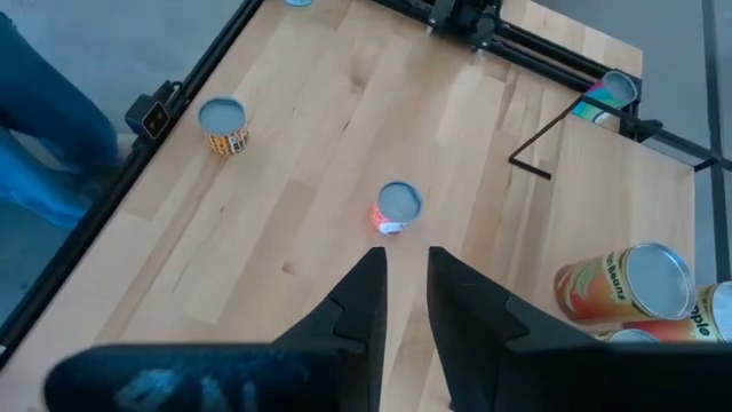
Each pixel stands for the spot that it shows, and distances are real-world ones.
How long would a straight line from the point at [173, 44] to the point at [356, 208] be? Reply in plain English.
The point at [356, 208] lies at a distance from the point at [173, 44] of about 1.540 metres.
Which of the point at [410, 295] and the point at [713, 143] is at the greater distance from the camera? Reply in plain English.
Comparing the point at [410, 295] with the point at [713, 143], the object at greater depth is the point at [713, 143].
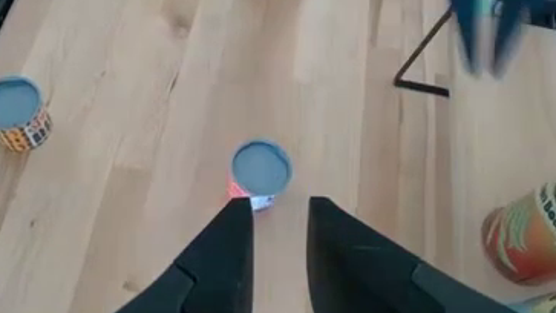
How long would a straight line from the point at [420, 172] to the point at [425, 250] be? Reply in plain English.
The point at [425, 250] lies at a distance from the point at [420, 172] of about 0.097 metres.
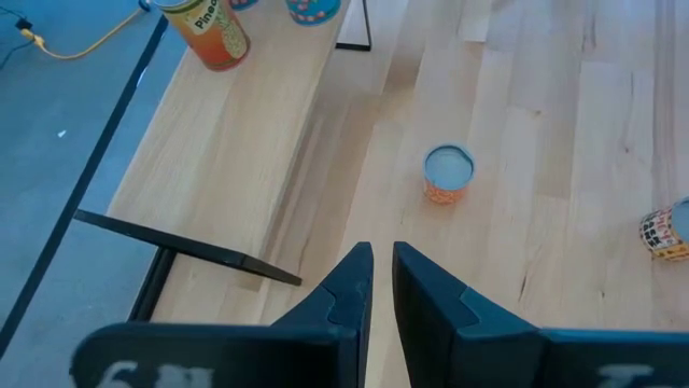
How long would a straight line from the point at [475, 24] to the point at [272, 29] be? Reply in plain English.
The point at [272, 29] lies at a distance from the point at [475, 24] of about 0.346 metres.
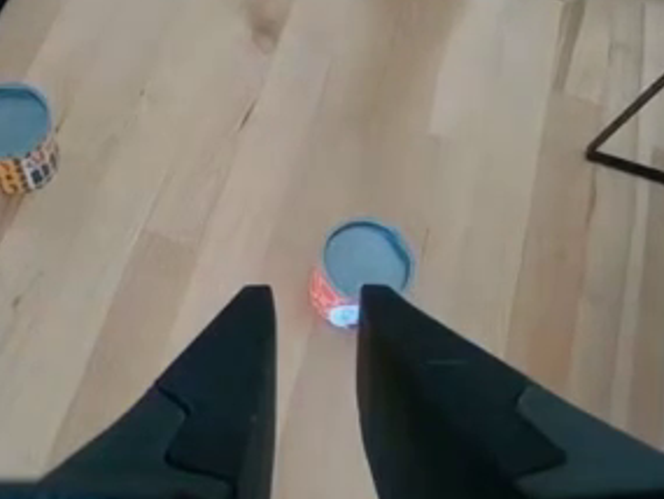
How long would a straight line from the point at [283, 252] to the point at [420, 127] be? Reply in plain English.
The point at [420, 127] lies at a distance from the point at [283, 252] of about 0.169 metres.
